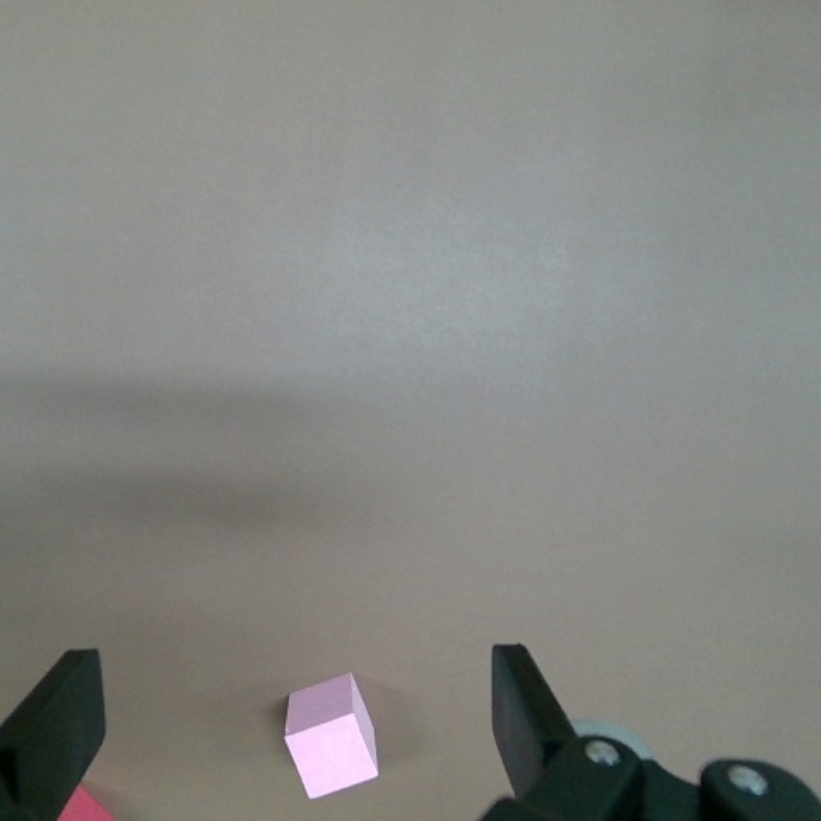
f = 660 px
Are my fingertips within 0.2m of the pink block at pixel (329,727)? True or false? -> False.
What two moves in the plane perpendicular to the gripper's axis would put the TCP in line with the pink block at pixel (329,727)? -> Right: 0.003m, then down: 0.232m.
